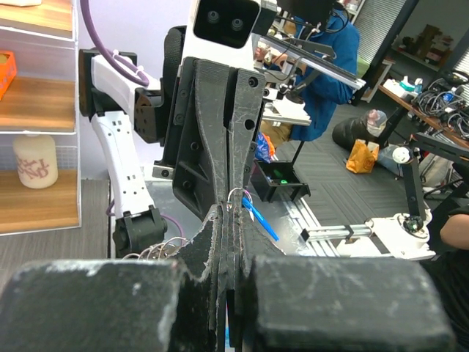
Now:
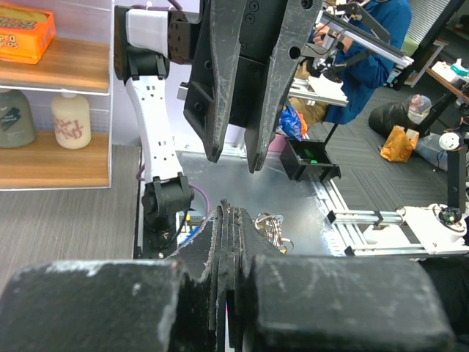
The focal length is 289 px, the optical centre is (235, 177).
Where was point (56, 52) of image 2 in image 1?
[18, 92]
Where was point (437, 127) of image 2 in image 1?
[394, 138]
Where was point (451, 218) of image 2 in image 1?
[415, 226]
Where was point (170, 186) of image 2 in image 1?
[141, 220]
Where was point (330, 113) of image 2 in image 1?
[295, 132]
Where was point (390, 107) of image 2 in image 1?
[351, 122]
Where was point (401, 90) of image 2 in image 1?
[359, 106]
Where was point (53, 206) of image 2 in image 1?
[18, 251]
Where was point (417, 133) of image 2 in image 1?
[377, 145]
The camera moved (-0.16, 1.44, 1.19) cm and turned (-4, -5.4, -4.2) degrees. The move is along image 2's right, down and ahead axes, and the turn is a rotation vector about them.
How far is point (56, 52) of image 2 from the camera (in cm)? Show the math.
Match in image 1: (18, 92)
Lens distortion: small
Without the rotation = (18, 92) rotated by (4, 5.4, 4.2) degrees = (60, 61)
Disparity in y = 61 - 52 = 9 px, too small to triangulate
Estimated depth ≈ 53.9 cm
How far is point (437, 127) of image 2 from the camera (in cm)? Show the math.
Match in image 1: (394, 138)
Lens distortion: small
Without the rotation = (394, 138) rotated by (4, 5.4, 4.2) degrees = (437, 128)
Disparity in y = 128 - 127 = 1 px, too small to triangulate
Estimated depth ≈ 341.2 cm
